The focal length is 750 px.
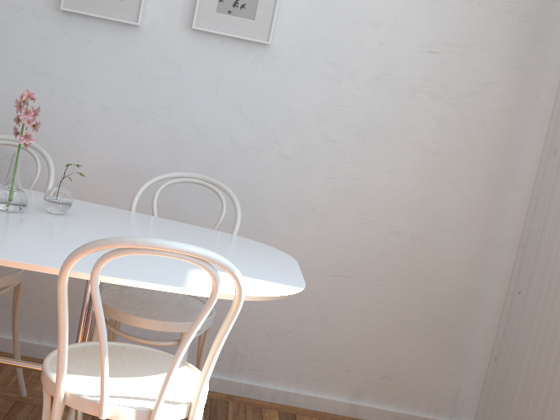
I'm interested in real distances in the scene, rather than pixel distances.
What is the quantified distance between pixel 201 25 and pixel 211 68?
173 millimetres

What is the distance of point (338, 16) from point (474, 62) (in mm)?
571

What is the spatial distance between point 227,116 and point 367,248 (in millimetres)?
785

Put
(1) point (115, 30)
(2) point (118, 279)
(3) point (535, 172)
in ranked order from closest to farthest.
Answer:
(2) point (118, 279) → (1) point (115, 30) → (3) point (535, 172)

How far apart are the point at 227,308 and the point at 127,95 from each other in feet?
3.16

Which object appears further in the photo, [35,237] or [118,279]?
[35,237]

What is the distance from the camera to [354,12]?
2951mm

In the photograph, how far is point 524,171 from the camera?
3090mm

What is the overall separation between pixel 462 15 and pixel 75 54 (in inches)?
60.3

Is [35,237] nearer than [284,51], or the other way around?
[35,237]

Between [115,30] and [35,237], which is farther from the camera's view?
[115,30]

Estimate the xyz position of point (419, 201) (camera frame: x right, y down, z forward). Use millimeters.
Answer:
(565, -35, 3083)

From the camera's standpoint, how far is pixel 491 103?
120 inches

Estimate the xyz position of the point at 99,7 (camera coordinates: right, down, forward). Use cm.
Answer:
(-70, -78, 285)

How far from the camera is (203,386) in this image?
170cm

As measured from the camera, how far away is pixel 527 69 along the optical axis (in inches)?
119

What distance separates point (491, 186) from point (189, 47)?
1.34 metres

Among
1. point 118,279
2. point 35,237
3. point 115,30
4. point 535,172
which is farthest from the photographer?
point 535,172

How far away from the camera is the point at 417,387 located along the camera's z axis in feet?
10.5

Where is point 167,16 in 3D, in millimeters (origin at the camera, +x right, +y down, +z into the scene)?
(-440, -760, 2911)

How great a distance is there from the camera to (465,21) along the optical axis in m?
2.98

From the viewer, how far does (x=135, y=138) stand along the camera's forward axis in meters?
2.98

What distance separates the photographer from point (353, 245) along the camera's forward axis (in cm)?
310
